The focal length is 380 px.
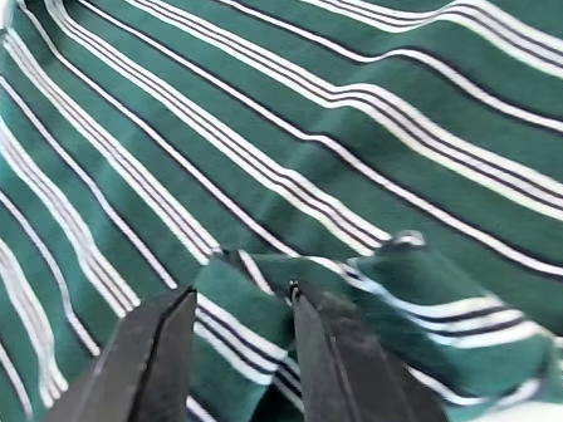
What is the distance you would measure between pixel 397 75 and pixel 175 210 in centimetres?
10.8

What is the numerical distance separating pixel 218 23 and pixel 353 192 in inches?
5.48

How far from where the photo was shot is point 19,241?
193 millimetres

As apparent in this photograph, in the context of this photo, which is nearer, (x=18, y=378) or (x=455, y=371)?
(x=455, y=371)

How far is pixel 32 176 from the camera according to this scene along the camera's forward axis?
0.209 meters

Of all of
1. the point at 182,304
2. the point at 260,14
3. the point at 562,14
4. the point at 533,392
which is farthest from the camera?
the point at 260,14

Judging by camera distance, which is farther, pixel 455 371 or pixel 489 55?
pixel 489 55

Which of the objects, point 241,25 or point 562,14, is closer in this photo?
point 562,14

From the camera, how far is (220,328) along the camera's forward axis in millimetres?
104

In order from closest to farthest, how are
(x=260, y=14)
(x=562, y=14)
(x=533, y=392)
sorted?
(x=533, y=392)
(x=562, y=14)
(x=260, y=14)

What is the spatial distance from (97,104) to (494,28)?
0.199 meters

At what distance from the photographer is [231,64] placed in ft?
0.673

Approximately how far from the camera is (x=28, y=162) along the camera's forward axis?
0.702 feet

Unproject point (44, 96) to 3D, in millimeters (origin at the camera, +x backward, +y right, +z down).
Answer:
(-238, -148, -72)

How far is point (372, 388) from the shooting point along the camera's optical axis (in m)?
0.061

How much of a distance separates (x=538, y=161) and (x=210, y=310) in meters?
0.124

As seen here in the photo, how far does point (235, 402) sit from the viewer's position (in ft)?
0.319

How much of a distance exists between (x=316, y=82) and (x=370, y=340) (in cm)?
14.1

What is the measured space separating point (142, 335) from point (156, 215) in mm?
111

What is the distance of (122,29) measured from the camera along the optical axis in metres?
0.253

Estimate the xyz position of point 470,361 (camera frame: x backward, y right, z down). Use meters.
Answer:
(-0.099, 0.049, 0.039)

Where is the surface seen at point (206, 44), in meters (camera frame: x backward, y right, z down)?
(-0.218, -0.042, -0.091)

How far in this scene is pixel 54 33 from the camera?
0.886 ft
